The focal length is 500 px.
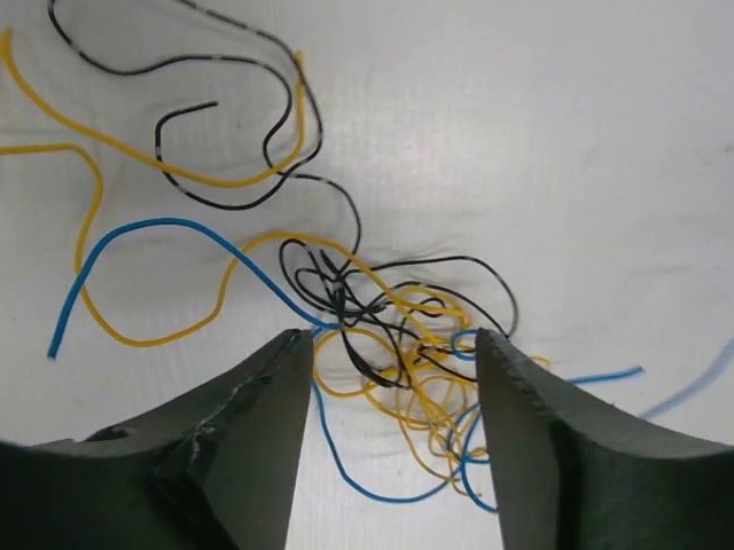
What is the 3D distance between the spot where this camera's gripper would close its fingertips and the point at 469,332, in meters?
0.079

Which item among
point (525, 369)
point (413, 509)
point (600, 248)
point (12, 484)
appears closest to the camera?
point (12, 484)

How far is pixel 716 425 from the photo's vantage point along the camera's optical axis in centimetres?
27.8

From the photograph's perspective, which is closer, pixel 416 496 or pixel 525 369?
pixel 525 369

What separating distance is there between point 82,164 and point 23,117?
0.020 meters

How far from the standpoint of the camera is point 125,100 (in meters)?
0.165

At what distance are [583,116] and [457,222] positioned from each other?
69mm

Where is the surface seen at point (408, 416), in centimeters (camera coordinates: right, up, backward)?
(1.9, -6.4, -22.5)

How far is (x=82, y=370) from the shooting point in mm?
188

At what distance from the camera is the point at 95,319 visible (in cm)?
18.3

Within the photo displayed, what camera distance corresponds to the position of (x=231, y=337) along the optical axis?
0.196 meters

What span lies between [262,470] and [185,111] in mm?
123

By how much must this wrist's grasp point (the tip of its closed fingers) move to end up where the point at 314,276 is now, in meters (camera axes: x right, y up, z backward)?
(-0.027, 0.019, -0.047)

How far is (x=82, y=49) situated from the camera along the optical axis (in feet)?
0.518

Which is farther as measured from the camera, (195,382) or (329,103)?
(195,382)

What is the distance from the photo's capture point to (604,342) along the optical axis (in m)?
0.239

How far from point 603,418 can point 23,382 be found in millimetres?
193

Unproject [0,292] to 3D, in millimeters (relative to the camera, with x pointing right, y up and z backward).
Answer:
(-123, -6, -174)

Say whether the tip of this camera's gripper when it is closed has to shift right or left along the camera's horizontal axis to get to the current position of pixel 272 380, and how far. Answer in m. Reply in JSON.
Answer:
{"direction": "left", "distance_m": 0.026}

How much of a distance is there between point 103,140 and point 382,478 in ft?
0.589

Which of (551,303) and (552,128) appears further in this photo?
(551,303)

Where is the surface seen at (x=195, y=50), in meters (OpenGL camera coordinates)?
(-0.055, 0.072, -0.164)

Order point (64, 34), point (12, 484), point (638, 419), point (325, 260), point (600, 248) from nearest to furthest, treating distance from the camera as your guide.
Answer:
point (12, 484) → point (638, 419) → point (64, 34) → point (325, 260) → point (600, 248)

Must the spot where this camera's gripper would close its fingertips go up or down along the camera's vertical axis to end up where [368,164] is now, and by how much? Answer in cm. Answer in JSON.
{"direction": "up", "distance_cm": 6.1}

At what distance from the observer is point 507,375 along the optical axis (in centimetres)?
10.5

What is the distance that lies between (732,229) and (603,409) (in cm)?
21.3

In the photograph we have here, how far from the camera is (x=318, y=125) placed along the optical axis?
0.179 metres
